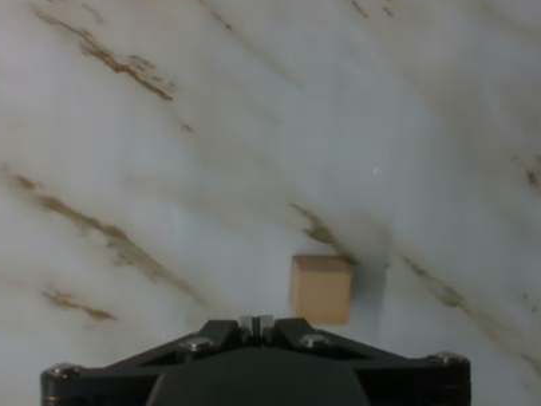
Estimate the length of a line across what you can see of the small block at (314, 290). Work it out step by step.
Actual size ≈ 3.3 cm
Opposite edges: (291, 289), (350, 292)
Size in the image = sqrt((350 - 291)^2 + (292 - 289)^2) = 59 px
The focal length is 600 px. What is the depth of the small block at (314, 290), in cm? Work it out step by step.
Depth = focal length * actual size / size in the image = 600 * 3.3 / 59 = 33.6 cm
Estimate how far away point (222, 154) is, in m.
0.35
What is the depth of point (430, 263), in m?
0.37
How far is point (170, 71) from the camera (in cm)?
34.7
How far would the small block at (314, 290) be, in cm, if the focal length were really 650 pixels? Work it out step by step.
Depth = focal length * actual size / size in the image = 650 * 3.3 / 59 = 36.4 cm
